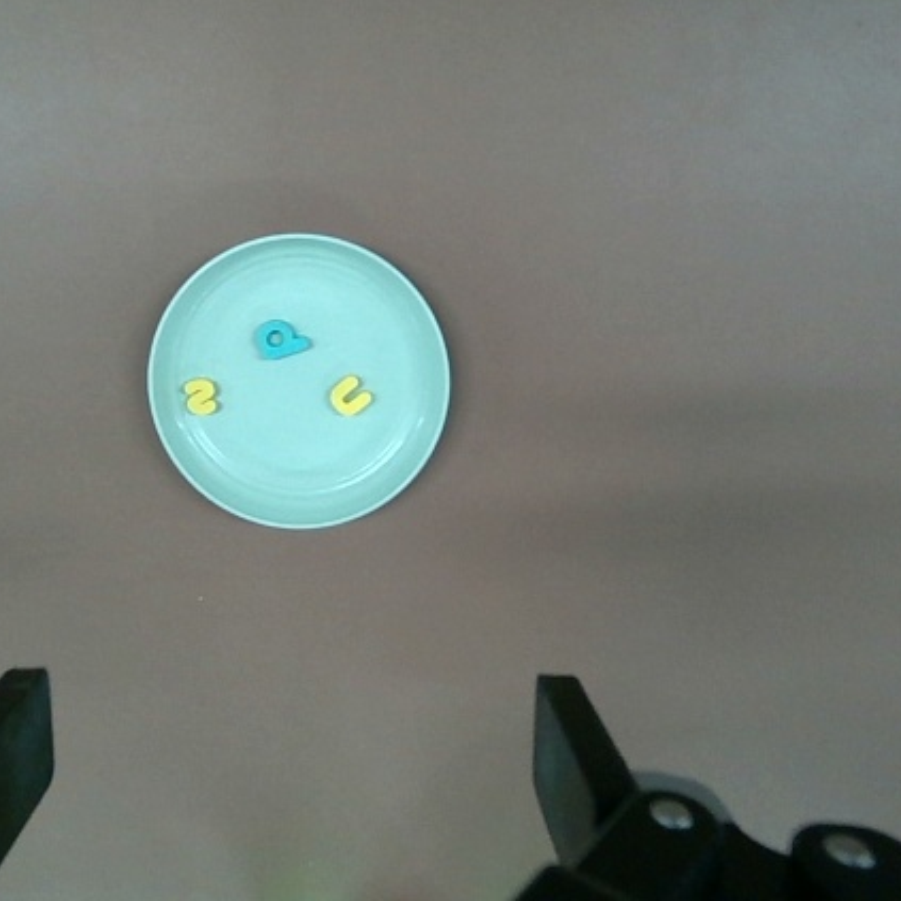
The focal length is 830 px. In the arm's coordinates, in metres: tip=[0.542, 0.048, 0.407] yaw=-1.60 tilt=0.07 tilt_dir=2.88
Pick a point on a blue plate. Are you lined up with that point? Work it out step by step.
Blue plate: at (299, 358)
Spot straight below the gripper: (341, 374)
Gap right in the image ≈ -0.029 m
Gap up in the image ≈ 0.011 m
Image right, in the arm's axes = (cos(yaw), sin(yaw)) = (cos(-1.60), sin(-1.60)) = (-0.029, -1.000)
Image up, in the arm's axes = (-sin(yaw), cos(yaw)) = (1.000, -0.029)
Move = gap right × image right + gap up × image up = -0.029 × (-0.029, -1.000) + 0.011 × (1.000, -0.029) = (0.012, 0.029) m
Goal = tip + move = (0.542, 0.048) + (0.012, 0.029) = (0.554, 0.077) m
Distance to move = √(0.012² + 0.029²) = 0.031 m
Lined up (within 0.02 m)? 0.031 ≥ 0.02, so no
